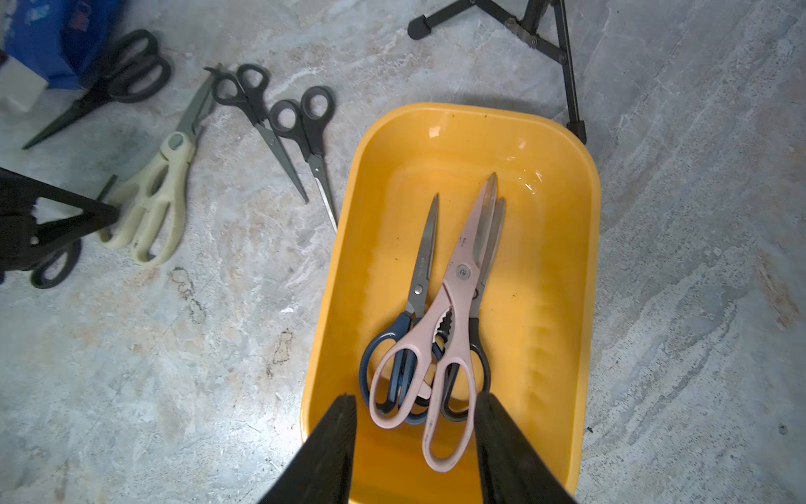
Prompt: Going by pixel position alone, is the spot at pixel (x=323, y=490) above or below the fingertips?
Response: Below.

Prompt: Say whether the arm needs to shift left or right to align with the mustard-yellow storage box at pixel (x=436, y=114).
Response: Right.

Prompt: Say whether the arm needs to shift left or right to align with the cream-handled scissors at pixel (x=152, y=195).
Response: Left.

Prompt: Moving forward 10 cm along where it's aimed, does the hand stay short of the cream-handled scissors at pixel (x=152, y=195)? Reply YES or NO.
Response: YES.

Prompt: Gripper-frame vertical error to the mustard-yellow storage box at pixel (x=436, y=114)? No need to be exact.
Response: Up by 8 cm.

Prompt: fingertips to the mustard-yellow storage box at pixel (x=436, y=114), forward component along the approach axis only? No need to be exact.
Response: 16 cm.

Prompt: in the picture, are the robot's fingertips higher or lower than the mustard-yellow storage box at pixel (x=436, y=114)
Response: Lower.

